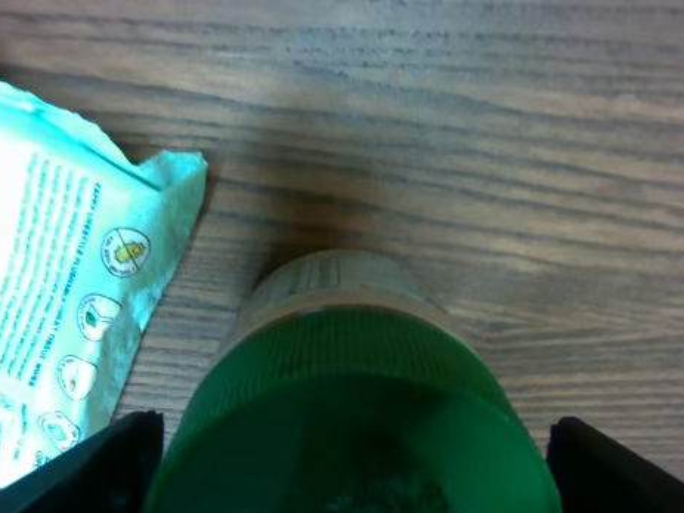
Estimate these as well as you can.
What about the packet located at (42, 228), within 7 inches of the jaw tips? Yes
